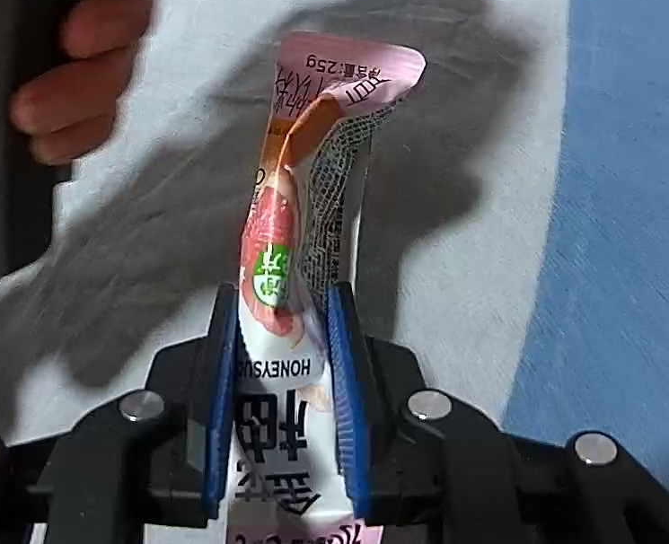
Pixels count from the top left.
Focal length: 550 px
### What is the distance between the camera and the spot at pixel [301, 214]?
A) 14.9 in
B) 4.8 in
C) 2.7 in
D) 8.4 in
B)

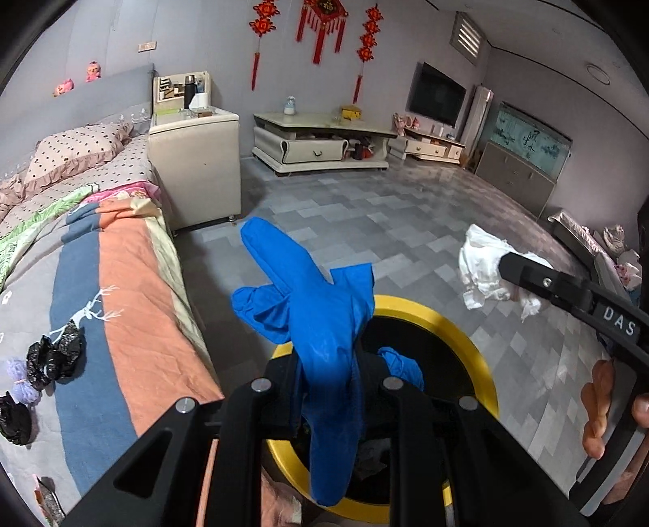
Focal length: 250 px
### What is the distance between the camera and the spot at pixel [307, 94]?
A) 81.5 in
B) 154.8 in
A)

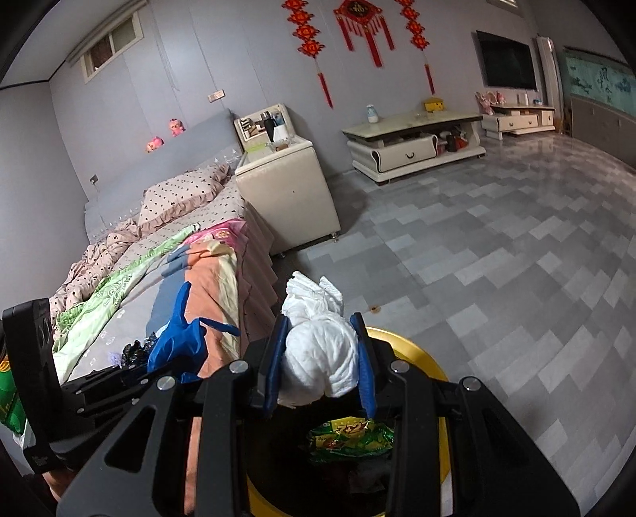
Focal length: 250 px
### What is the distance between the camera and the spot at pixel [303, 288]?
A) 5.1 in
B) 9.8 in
A)

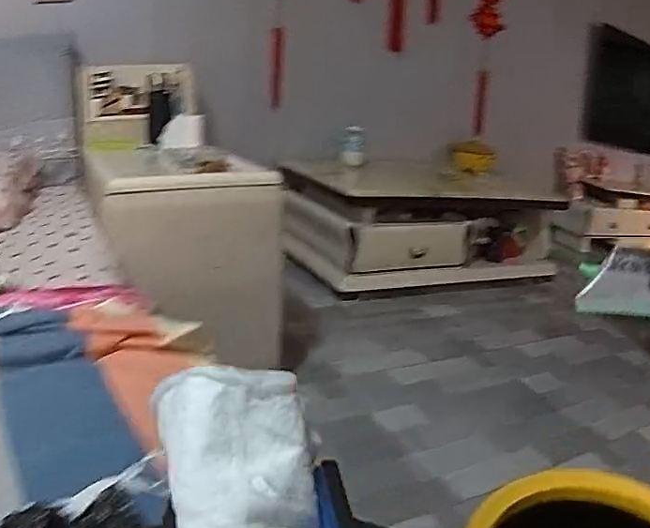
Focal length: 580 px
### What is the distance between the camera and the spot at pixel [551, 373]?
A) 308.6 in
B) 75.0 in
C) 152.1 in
B)

